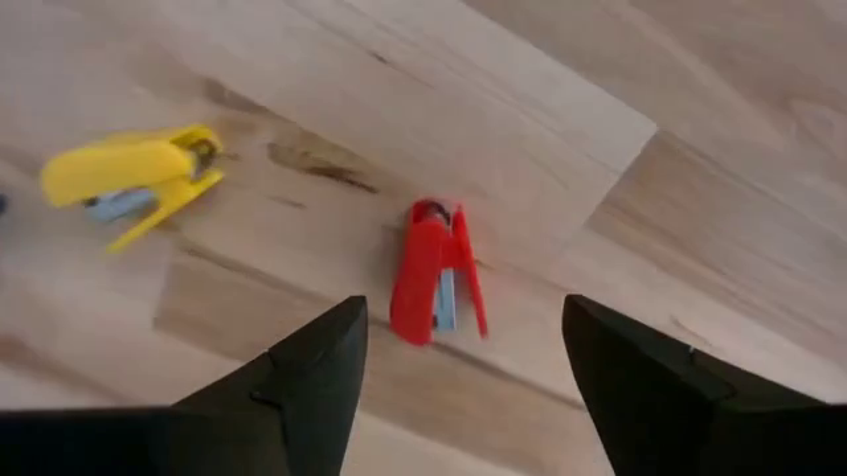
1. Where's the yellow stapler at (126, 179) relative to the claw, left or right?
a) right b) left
b
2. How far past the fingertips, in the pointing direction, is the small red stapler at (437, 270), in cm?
1.4 cm
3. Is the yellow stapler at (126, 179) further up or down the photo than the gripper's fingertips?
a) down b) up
b
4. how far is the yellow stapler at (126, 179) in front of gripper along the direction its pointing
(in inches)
0.5 in
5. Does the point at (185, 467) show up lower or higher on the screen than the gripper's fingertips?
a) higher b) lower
b
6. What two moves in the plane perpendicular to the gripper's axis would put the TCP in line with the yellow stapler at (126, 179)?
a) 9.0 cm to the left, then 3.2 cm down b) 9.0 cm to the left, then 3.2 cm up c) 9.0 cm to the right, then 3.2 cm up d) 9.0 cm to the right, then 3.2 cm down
b
